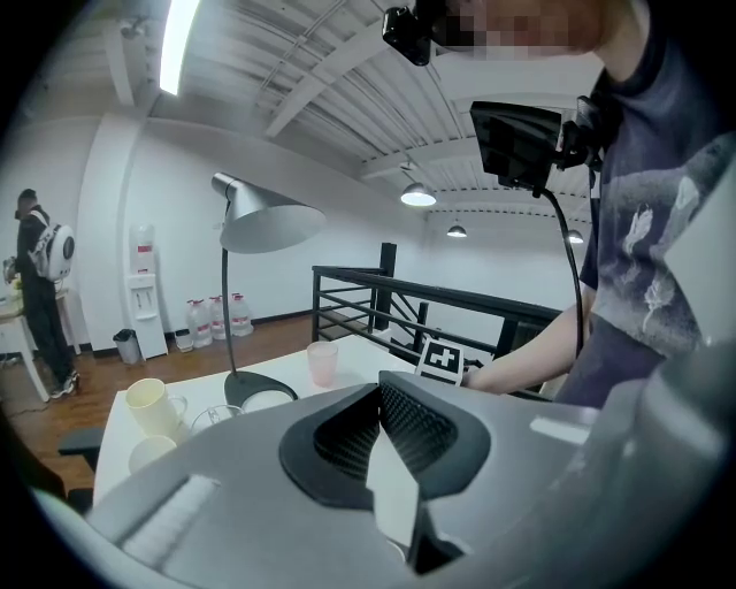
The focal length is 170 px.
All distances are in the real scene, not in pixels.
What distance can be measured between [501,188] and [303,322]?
171.51 inches

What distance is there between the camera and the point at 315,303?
1455 millimetres

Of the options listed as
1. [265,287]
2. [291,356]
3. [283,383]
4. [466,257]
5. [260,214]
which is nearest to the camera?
[260,214]

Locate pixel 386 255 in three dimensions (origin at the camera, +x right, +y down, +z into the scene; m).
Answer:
(0.198, -0.440, 2.074)

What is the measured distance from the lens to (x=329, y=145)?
2259mm

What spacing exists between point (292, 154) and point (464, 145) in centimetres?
231.3

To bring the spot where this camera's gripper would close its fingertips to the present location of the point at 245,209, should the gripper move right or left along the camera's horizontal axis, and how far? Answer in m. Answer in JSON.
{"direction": "left", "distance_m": 0.136}

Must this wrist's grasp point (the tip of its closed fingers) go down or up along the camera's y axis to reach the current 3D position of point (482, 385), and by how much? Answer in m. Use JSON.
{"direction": "down", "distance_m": 0.097}

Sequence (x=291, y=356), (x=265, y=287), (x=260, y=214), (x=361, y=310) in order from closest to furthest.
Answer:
(x=260, y=214) → (x=291, y=356) → (x=361, y=310) → (x=265, y=287)

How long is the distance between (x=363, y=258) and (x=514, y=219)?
142.02 inches

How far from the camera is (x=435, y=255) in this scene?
4249 mm

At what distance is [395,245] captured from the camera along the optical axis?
2073 mm

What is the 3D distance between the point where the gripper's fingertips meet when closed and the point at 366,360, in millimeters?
473

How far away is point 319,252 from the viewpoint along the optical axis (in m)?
2.576

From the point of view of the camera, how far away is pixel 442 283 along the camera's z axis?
4.164 metres

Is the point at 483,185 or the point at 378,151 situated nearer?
the point at 378,151

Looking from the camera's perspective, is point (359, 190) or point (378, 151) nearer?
point (378, 151)

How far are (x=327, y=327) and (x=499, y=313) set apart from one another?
134.2cm

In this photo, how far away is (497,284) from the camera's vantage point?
11.302ft

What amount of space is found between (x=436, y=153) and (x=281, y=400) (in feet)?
9.356

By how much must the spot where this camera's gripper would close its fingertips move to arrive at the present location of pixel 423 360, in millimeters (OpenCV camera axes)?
(71, 48, 132)

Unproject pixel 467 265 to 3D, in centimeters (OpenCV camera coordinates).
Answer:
(230.8, -64.6, 381.5)

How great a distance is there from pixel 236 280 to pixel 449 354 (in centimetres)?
238.9

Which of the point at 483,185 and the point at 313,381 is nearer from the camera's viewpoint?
the point at 313,381

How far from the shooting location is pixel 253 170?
5.519ft

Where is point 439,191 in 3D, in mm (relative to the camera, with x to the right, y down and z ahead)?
(1517, -2211, 3359)

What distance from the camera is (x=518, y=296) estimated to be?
3191 millimetres
